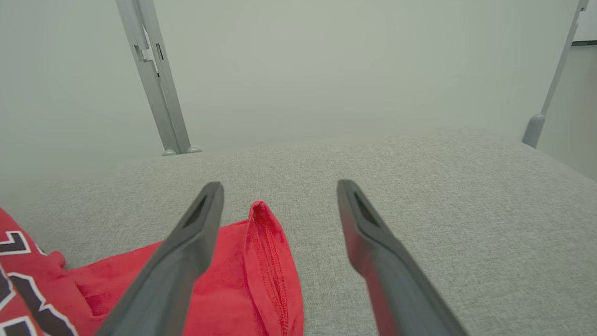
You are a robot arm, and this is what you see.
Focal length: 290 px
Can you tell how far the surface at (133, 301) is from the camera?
From the viewpoint of this photo, the surface at (133, 301) is 5.9 cm away.

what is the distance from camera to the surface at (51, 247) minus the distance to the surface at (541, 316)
The extra depth of the surface at (51, 247) over the surface at (541, 316) is 5.7 cm.

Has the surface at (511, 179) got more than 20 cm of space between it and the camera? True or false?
True.

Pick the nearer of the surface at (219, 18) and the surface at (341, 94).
Out of the surface at (219, 18) and the surface at (341, 94), closest to the camera is the surface at (219, 18).

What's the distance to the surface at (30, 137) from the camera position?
The z-distance from the camera to the surface at (30, 137) is 67.3 cm.

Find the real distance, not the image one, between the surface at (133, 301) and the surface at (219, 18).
The surface at (133, 301) and the surface at (219, 18) sit about 65.8 cm from each other.

